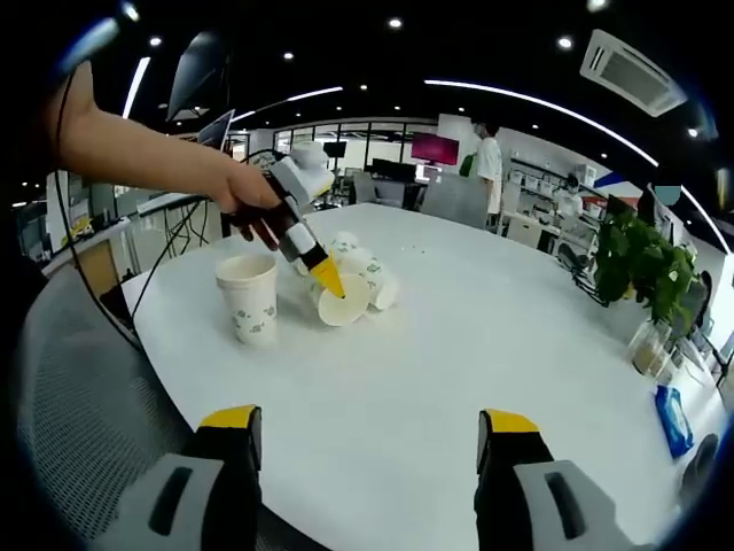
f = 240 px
Comparing point (281,437) and point (509,202), the smaller distance from the camera belongs to point (281,437).
Of point (505,155) and point (287,362), the one with the larger depth is point (505,155).
The estimated distance from point (450,406) to point (281,437) is 0.166 m.
The depth of point (447,247) is 0.702 m.
Between point (315,382) and point (509,202), the distance is 3.085 m.
The estimated depth of point (450,406) from the camera is 0.219 m.
